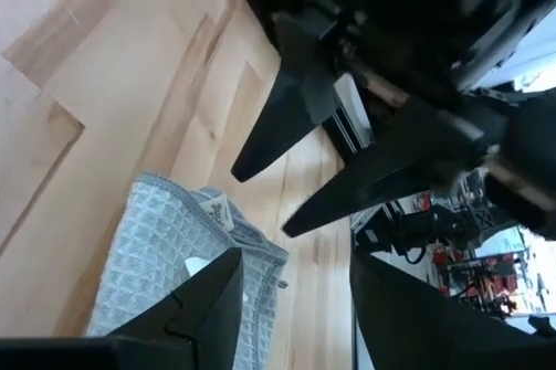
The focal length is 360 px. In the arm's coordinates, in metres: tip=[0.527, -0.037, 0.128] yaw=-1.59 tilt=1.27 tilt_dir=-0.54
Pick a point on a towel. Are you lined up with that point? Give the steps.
Towel: pixel (157, 265)
Going straight down, the gripper lands at: (121, 310)
Error right in the picture ≈ 0.007 m
Error up in the picture ≈ 0.020 m
Picture right, in the arm's axes = (cos(yaw), sin(yaw)) = (cos(-1.59), sin(-1.59)) = (-0.019, -1.000)
Picture up, in the arm's axes = (-sin(yaw), cos(yaw)) = (1.000, -0.019)
Move = error right × picture right + error up × picture up = 0.007 × (-0.019, -1.000) + 0.020 × (1.000, -0.019) = (0.020, -0.007) m
New position = tip + move = (0.527, -0.037) + (0.020, -0.007) = (0.547, -0.044) m
Distance to move = √(0.020² + (-0.007)²) = 0.021 m
Lined up (within 0.02 m)? 0.021 ≥ 0.02, so no
